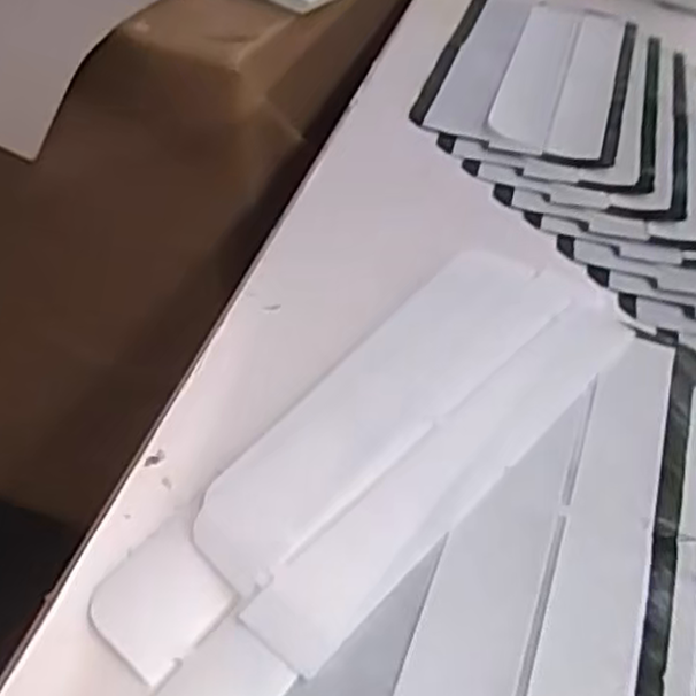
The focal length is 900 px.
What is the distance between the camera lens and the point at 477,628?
295 millimetres

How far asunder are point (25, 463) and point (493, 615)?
2.813 feet

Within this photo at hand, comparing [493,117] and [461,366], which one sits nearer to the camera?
[461,366]

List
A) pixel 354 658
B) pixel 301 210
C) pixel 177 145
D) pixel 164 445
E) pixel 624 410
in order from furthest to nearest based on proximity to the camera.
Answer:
pixel 177 145 > pixel 301 210 > pixel 624 410 > pixel 164 445 > pixel 354 658

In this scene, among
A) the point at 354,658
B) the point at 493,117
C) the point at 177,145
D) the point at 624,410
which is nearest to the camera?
the point at 354,658

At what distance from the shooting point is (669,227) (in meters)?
0.46

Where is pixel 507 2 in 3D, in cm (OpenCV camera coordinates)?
(11.8, -25.6, 66.6)

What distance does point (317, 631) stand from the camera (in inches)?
11.45

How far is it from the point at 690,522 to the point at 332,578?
0.14m

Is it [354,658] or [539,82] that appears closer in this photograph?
[354,658]

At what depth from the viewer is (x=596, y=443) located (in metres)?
0.36

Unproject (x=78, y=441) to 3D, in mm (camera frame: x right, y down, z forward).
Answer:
(-297, 103, 996)

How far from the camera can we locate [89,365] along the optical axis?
944 millimetres

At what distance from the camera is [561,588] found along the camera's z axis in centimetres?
30.8

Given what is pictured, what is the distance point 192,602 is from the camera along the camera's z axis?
0.962ft

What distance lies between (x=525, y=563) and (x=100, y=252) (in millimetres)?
635

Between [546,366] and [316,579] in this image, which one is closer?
[316,579]

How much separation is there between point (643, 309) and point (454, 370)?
116mm

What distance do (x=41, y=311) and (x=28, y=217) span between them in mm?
113

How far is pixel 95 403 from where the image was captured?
3.165ft

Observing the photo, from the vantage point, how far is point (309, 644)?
0.942ft

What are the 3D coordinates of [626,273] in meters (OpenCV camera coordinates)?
(0.139, -0.037, 0.449)

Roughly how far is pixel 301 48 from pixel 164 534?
0.49 meters
